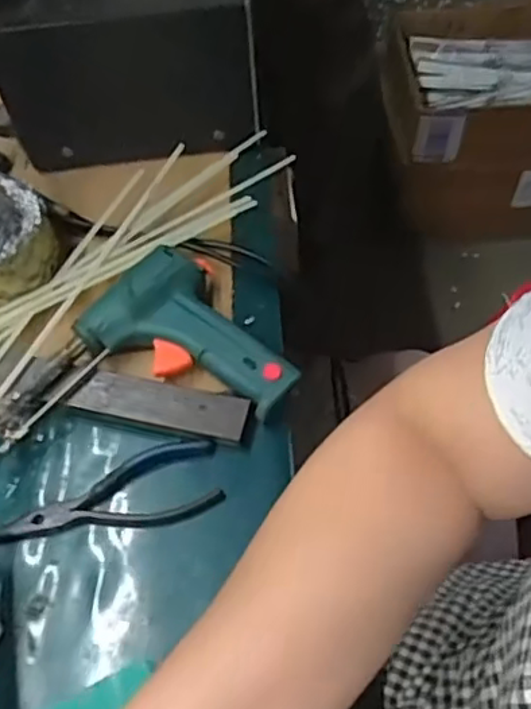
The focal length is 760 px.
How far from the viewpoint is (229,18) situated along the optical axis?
508mm

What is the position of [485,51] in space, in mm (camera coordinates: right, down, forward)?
(374, -513, 1278)

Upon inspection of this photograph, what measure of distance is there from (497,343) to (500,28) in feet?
3.767

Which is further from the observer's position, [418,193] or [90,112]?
[418,193]

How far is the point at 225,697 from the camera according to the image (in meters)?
0.295

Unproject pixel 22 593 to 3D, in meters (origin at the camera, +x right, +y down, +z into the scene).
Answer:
(-0.147, 0.145, 0.462)

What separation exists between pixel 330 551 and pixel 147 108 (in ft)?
1.273

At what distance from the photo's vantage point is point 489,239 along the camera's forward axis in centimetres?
140.7

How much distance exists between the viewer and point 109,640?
43.9 cm

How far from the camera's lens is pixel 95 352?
20.26 inches

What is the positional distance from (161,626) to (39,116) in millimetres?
378

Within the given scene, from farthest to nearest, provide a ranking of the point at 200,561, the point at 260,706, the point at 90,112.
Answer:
the point at 90,112 > the point at 200,561 > the point at 260,706

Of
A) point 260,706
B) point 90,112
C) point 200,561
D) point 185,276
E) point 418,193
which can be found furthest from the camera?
point 418,193

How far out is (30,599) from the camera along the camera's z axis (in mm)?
458

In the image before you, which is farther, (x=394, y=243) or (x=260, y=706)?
(x=394, y=243)

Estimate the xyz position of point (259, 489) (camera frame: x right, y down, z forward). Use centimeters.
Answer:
(-0.4, 8.6, 48.1)

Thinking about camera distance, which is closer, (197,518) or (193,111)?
(197,518)

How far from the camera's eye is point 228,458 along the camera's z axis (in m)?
0.490

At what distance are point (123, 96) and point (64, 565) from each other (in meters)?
0.334

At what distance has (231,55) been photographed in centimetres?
53.7

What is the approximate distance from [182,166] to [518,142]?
756mm

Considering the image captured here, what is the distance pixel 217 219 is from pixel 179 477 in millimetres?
197

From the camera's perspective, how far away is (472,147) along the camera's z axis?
1167 mm
